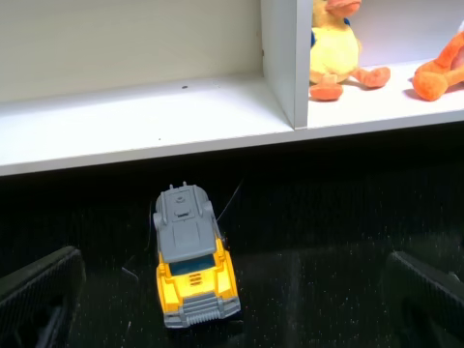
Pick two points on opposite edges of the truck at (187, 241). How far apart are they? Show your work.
Physical span ≈ 11.0 cm
Opposite edges: (176, 187), (204, 321)
Apparent span = √((204 - 176)² + (321 - 187)²) = 137 px
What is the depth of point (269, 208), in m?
0.352
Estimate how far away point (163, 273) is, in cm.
23.0
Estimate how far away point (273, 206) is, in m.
0.354
